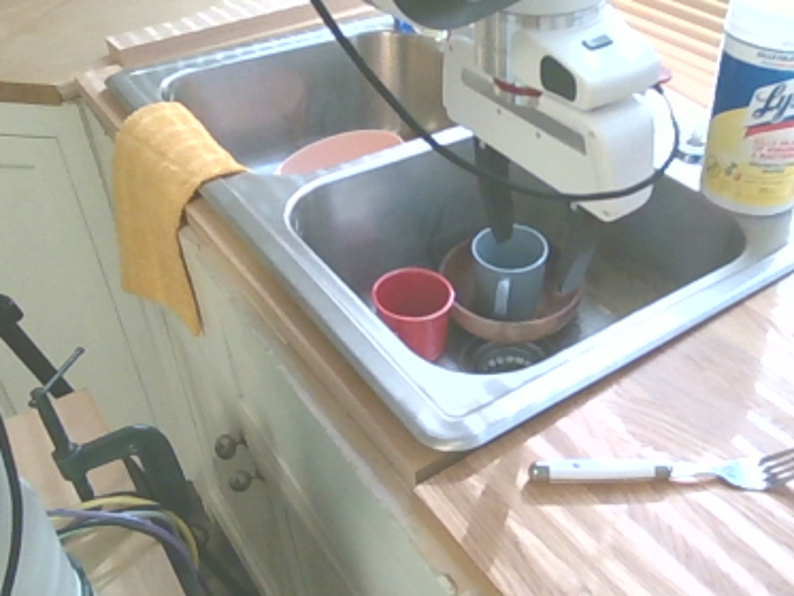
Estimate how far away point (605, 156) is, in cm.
51.6
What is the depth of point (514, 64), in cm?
52.9
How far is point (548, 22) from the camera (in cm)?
51.1
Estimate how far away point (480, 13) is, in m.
0.452
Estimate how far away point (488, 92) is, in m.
0.610
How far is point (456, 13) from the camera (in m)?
0.445
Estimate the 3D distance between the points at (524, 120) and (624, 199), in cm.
9.7
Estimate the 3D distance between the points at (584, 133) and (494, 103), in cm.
9.5
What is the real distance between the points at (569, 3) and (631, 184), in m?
0.117
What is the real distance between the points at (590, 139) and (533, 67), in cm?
5.7
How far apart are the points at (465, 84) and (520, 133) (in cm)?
6.9
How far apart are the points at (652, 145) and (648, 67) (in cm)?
4.9
